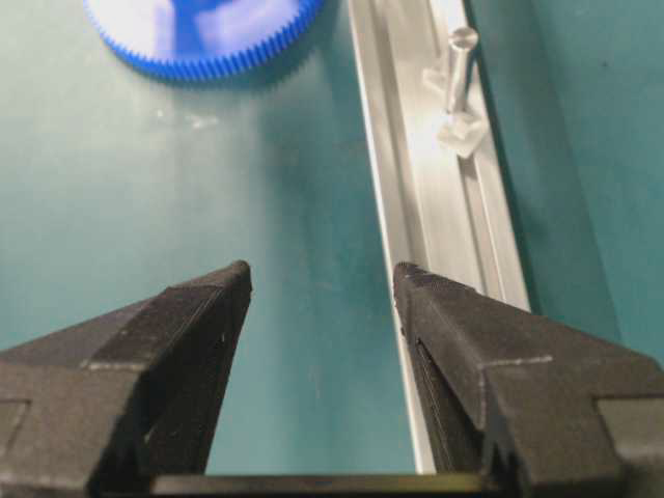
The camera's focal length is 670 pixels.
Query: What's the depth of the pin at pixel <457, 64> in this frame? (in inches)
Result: 11.3 in
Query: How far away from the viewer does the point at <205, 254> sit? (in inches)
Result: 13.5 in
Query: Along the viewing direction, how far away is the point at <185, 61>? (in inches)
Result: 14.6 in
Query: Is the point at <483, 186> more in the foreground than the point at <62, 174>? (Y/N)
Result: Y
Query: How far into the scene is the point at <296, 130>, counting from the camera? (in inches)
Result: 14.3 in
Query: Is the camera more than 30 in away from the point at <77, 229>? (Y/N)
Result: N
